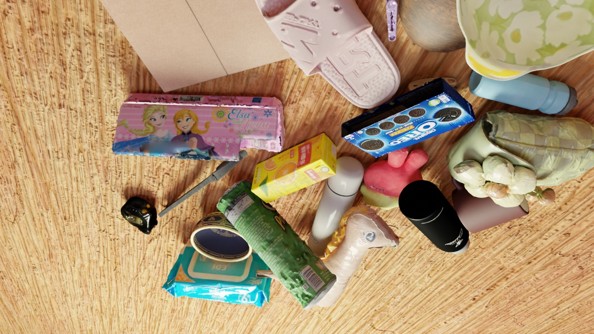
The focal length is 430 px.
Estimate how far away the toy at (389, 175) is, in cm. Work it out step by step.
Endpoints: (419, 149), (368, 204)
Actual size ≈ 11.6 cm
Size in the image = √((419 − 368)² + (204 − 149)²) = 75 px
Distance = focal length × actual size / size in the image = 430 × 11.6 / 75 = 66.5 cm
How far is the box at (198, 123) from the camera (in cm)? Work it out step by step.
Endpoints: (115, 126), (284, 130)
Actual size ≈ 23.5 cm
Size in the image = √((284 − 115)² + (130 − 126)²) = 169 px
Distance = focal length × actual size / size in the image = 430 × 23.5 / 169 = 59.8 cm
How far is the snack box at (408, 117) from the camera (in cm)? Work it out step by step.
Endpoints: (346, 141), (461, 96)
Actual size ≈ 16.0 cm
Size in the image = √((461 − 346)² + (141 − 96)²) = 123 px
Distance = focal length × actual size / size in the image = 430 × 16.0 / 123 = 55.9 cm
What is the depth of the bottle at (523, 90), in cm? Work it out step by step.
Endpoints: (470, 76), (577, 103)
Actual size ≈ 13.4 cm
Size in the image = √((577 − 470)² + (103 − 76)²) = 110 px
Distance = focal length × actual size / size in the image = 430 × 13.4 / 110 = 52.4 cm
